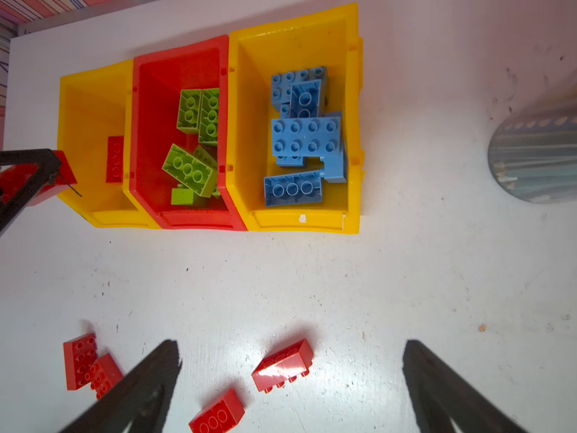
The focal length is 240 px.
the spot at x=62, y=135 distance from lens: 30.2 cm
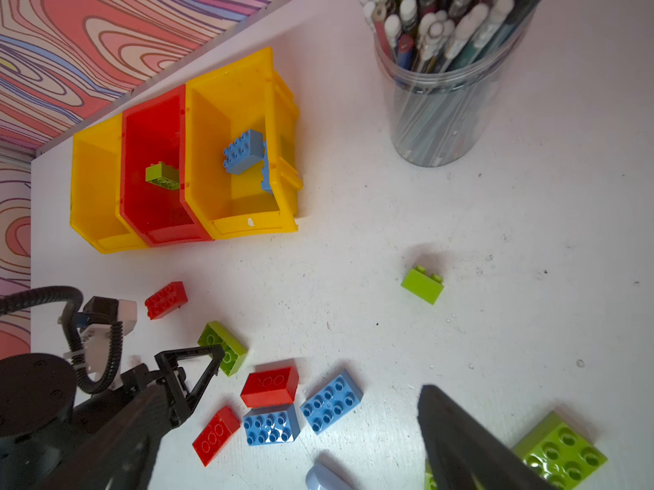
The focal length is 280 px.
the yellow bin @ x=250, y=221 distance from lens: 31.3 cm
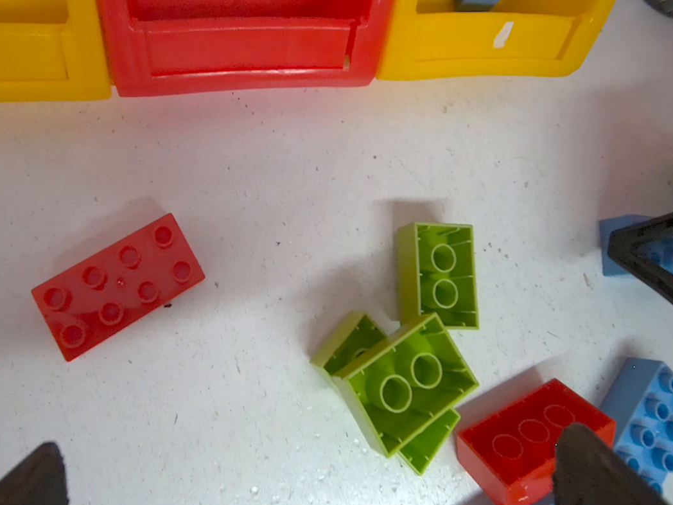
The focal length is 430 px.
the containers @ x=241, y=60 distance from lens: 18.1 cm
